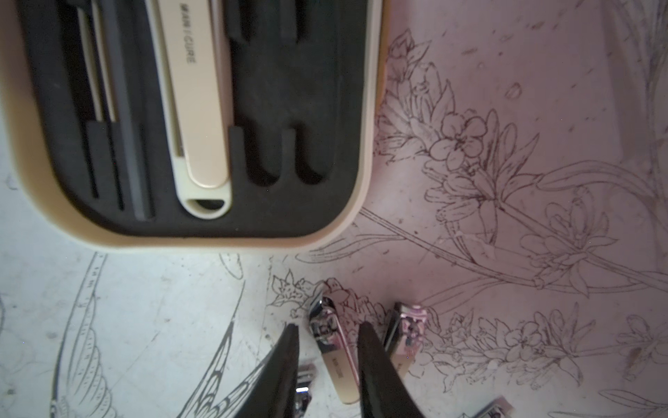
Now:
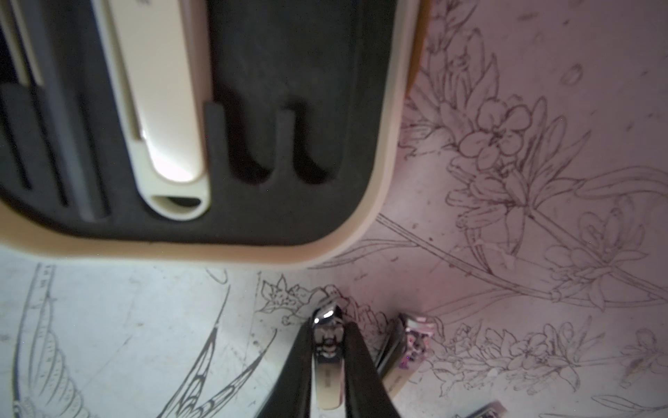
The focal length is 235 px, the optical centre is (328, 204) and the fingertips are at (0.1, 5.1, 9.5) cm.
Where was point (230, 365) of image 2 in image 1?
[244, 360]
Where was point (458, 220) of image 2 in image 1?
[437, 214]
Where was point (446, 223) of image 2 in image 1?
[427, 217]
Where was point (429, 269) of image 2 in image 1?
[418, 260]
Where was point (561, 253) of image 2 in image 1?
[535, 241]
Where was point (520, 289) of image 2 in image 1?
[504, 277]
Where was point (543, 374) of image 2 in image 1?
[543, 366]
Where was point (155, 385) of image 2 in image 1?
[177, 382]
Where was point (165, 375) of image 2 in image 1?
[186, 371]
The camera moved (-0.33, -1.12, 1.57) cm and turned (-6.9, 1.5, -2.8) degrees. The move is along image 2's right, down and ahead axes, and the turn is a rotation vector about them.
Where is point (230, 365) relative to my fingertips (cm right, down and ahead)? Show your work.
Same point in image 1: (244, 360)
Lens distortion: small
Without the rotation = (244, 360) rotated by (6.9, -1.5, 2.8) degrees = (236, 319)
Shift in y = 319 - 365 = -46 px
Pixels from centre = 319 - 204 = 115 px
Depth = (focal length * move down - pixels from centre * move ahead) / shift = (235 * (-1.12) - 115 * 1.57) / (-46) = (-263.2 - 180.55) / (-46) = -443.75 / (-46) = 9.6 cm
Right of the camera ≈ -4.1 cm
Down from the camera ≈ 6.2 cm
Offset = (right, down, depth) - fingertips = (-4.1, 6.2, 9.6) - (0.1, 5.1, 9.5) = (-4.2, 1.1, 0.1) cm
Would closing now pinch that exact spot? maybe
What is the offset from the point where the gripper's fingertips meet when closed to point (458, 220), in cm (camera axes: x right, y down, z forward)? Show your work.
Same point in image 1: (437, 214)
Lens distortion: small
Without the rotation = (437, 214) rotated by (6.9, -1.5, 2.8) degrees = (430, 191)
Shift in y = 191 - 220 = -29 px
Pixels from centre = 191 - 204 = -13 px
Depth = (focal length * move down - pixels from centre * move ahead) / shift = (235 * (-1.12) - (-13) * 1.57) / (-29) = (-263.2 - (-20.41)) / (-29) = -242.79 / (-29) = 8.4 cm
Right of the camera = (x - centre x) * depth / focal length = (458 - 328) * 8.4 / 235 = 4.6 cm
Down from the camera = (y - centre y) * depth / focal length = (220 - 204) * 8.4 / 235 = 0.6 cm
Offset = (right, down, depth) - fingertips = (4.6, 0.6, 8.4) - (0.1, 5.1, 9.5) = (4.5, -4.5, -1.1) cm
Would closing now pinch that exact spot? no
